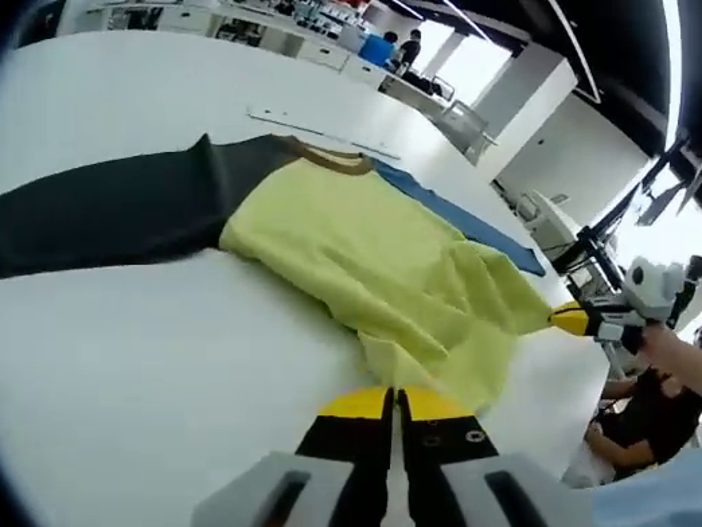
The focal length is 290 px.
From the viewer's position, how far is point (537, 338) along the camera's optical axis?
13.32 inches

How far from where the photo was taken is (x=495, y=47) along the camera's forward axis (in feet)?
12.890

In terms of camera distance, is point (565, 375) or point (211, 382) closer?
point (211, 382)

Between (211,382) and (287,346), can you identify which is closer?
(211,382)

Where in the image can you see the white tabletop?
[124,370]

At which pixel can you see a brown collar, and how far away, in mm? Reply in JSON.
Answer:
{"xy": [332, 157], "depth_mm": 368}

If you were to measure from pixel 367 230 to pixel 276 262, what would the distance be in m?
0.122

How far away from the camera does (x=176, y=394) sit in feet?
0.403

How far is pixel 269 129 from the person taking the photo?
354 mm

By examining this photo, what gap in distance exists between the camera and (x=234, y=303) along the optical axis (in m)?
0.179

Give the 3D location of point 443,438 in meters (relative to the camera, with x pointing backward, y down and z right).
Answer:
(-0.071, 0.054, 0.026)

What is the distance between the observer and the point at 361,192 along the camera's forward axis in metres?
0.346

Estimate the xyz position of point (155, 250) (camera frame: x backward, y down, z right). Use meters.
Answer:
(-0.168, -0.010, -0.142)

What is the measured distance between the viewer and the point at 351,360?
7.50 inches

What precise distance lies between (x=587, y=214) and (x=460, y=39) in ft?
14.982

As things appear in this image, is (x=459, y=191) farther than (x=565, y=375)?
Yes

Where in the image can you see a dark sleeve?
(97, 209)

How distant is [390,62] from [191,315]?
271.6 cm

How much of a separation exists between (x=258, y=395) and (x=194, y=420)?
0.141 feet

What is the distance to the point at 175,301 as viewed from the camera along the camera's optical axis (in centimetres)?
15.7
